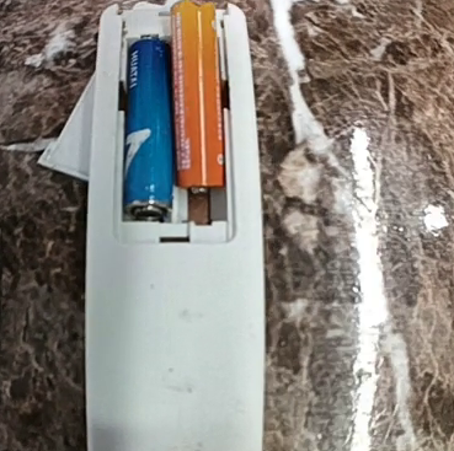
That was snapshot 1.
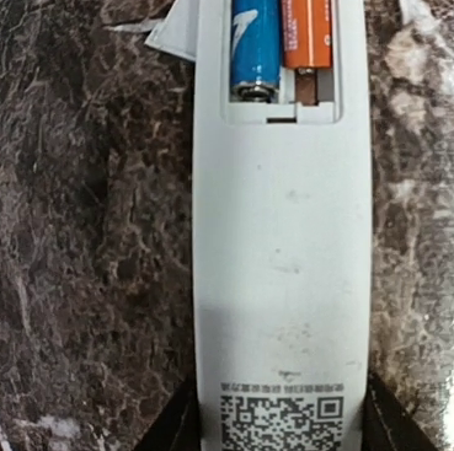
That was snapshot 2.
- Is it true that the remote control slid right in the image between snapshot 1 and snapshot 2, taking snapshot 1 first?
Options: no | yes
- yes
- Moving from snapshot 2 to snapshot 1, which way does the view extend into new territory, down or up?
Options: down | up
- up
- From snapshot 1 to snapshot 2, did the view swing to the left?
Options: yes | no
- yes
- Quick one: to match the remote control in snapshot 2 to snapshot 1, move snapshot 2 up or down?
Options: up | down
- down
